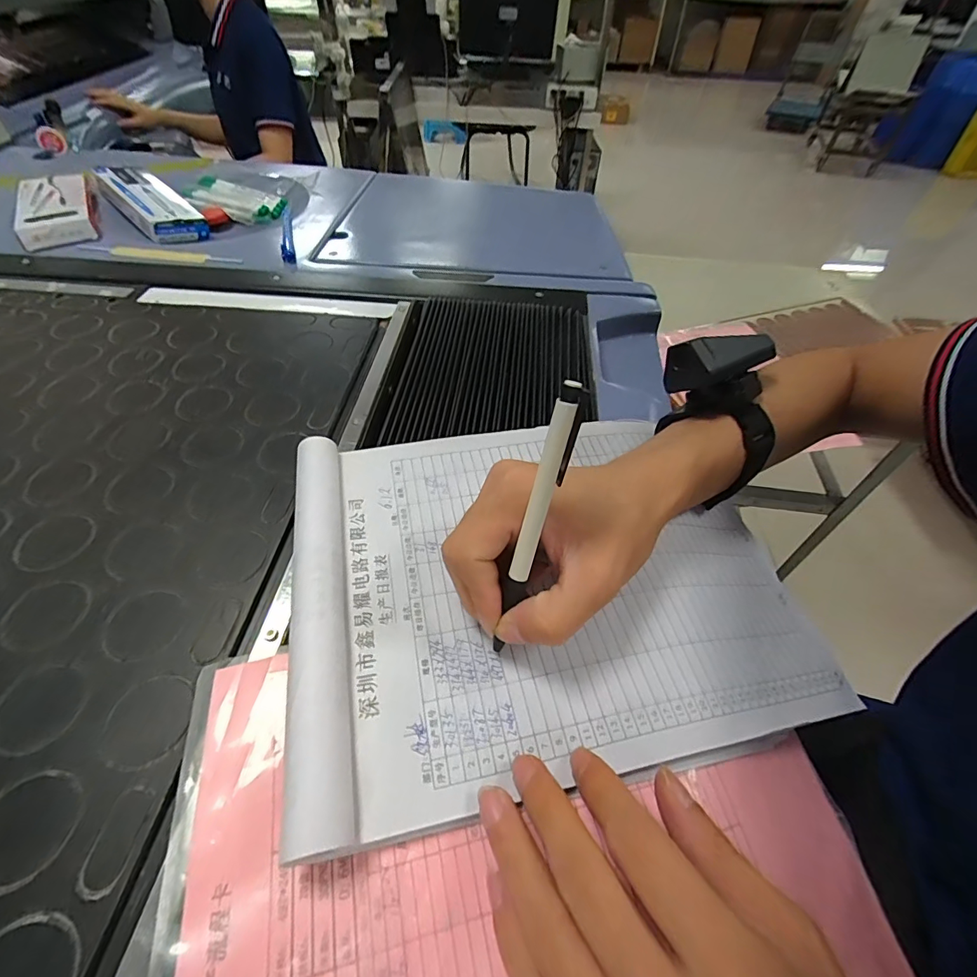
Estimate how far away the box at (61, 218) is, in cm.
56.1
